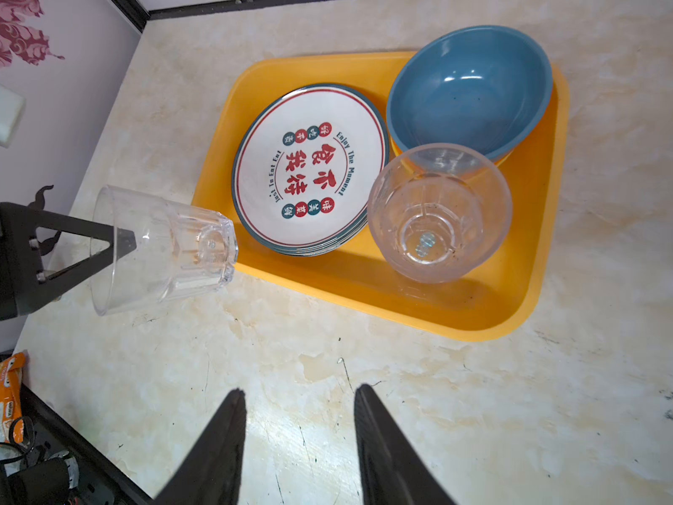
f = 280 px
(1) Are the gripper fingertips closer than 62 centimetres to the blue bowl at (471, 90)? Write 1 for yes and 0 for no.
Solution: 1
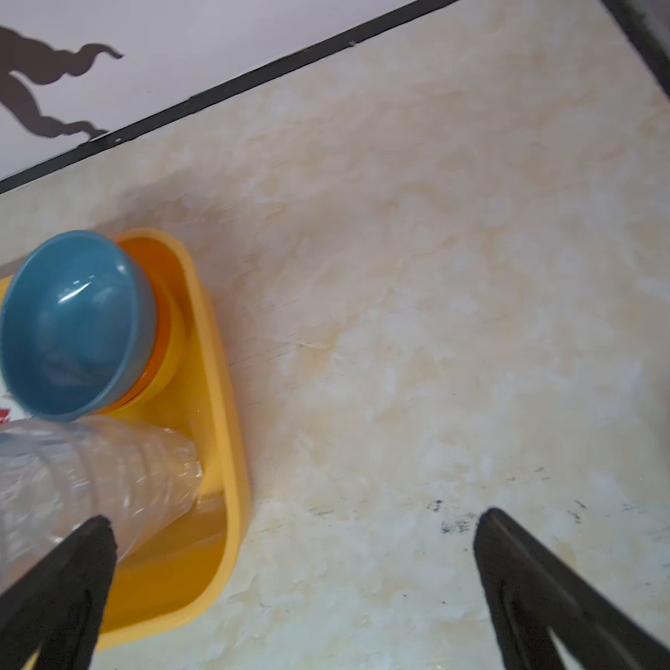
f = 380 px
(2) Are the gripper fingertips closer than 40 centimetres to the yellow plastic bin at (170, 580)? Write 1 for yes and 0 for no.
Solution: 1
